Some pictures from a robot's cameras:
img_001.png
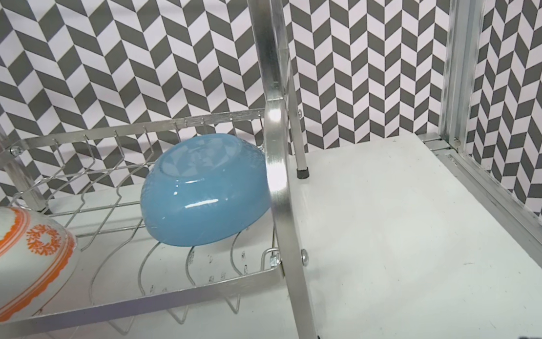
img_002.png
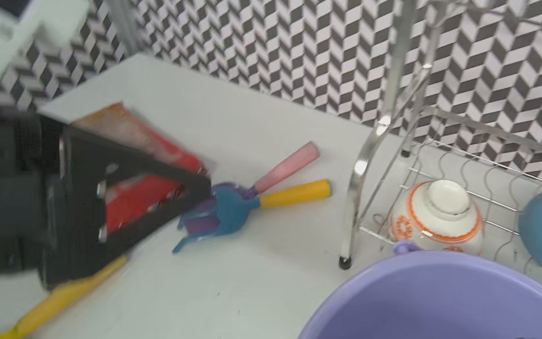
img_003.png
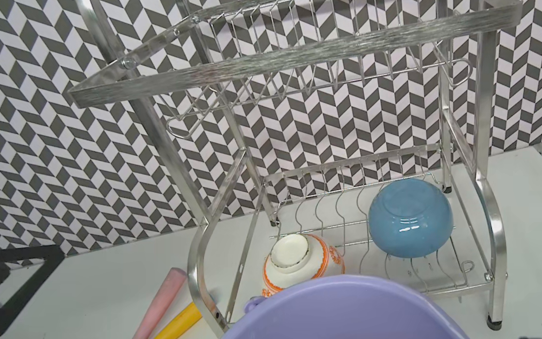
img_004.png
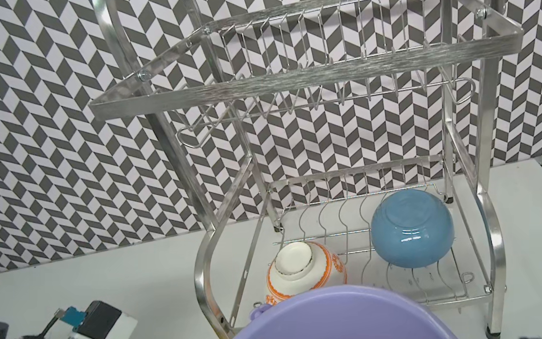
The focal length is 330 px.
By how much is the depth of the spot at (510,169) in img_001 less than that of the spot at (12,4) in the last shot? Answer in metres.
0.124
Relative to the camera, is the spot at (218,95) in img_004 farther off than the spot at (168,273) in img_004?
no
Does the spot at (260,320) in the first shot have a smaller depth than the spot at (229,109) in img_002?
yes
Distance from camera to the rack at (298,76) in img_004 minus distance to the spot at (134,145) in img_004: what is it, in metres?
-0.417
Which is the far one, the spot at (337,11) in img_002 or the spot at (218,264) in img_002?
spot at (337,11) in img_002
